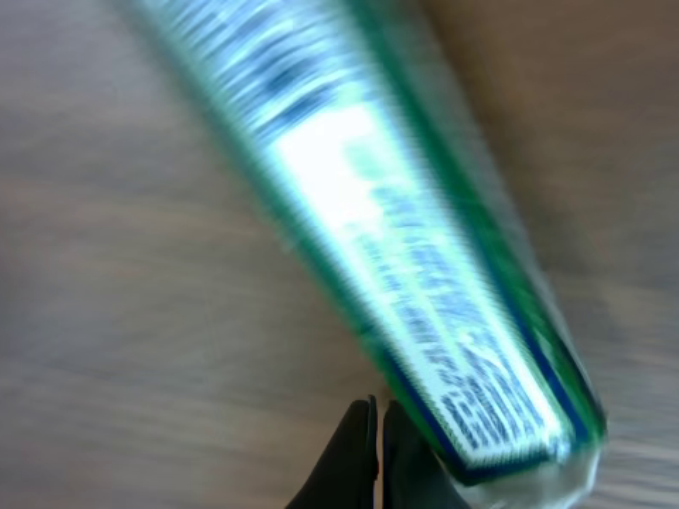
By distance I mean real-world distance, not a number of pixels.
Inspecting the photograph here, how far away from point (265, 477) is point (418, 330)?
6.8cm

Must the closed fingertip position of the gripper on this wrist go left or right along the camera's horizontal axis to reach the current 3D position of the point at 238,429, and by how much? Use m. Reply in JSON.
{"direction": "left", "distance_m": 0.032}

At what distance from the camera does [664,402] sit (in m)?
0.093

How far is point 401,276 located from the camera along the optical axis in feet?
0.232

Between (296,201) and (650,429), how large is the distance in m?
0.091

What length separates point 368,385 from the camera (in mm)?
103

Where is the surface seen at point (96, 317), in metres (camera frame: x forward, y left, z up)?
(0.110, 0.055, -0.015)

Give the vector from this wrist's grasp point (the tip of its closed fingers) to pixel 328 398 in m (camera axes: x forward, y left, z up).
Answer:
(0.011, 0.010, 0.002)

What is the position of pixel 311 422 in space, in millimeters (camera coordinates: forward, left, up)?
(108, 6, -39)

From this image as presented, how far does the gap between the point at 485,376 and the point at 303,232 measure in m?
0.037

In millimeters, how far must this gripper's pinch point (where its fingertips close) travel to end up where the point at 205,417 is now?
44

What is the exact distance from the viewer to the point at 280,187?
2.80 inches

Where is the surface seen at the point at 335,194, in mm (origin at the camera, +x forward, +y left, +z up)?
(69, 0, 9)

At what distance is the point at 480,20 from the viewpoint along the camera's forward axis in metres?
0.080

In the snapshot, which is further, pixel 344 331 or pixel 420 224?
pixel 344 331

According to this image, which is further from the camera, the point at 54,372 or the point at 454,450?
the point at 54,372

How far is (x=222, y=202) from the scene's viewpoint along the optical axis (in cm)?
9.7

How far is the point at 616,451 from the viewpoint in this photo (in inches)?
3.85

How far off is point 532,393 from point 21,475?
13.2cm

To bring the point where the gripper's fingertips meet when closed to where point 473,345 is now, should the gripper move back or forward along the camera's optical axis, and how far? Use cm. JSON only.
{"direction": "back", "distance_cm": 2.3}

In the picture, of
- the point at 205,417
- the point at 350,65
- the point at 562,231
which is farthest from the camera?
the point at 205,417

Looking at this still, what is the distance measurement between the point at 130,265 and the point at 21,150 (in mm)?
32

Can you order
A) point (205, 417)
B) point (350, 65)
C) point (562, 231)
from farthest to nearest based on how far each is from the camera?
point (205, 417)
point (562, 231)
point (350, 65)

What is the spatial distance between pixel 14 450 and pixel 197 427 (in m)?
0.052

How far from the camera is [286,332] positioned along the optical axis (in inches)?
4.06

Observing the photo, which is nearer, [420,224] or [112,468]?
[420,224]

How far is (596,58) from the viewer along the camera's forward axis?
0.256 ft
